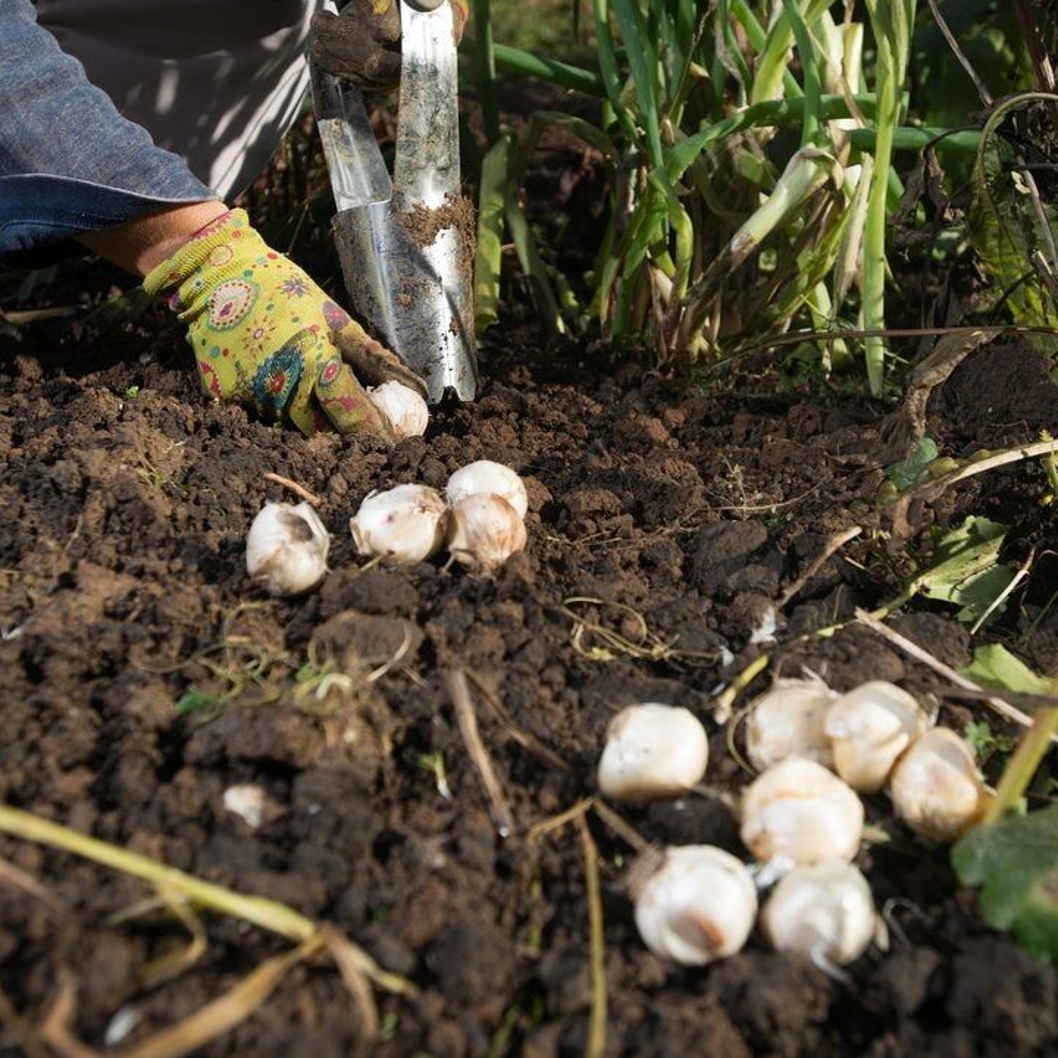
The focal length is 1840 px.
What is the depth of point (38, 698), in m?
0.642
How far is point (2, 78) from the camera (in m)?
0.849
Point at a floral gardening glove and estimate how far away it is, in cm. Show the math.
Location: (275, 331)
Opposite edges: (175, 254), (393, 435)
Size in the image = sqrt((393 - 175)^2 + (435 - 254)^2) = 283 px
True size ≈ 13.1 cm
Depth = focal length * true size / size in the image = 1840 * 13.1 / 283 = 85.2 cm
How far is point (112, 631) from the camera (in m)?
0.678
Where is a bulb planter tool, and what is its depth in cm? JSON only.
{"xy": [407, 197], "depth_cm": 87.5}
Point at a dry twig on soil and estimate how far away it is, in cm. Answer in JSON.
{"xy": [989, 701], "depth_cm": 67.5}
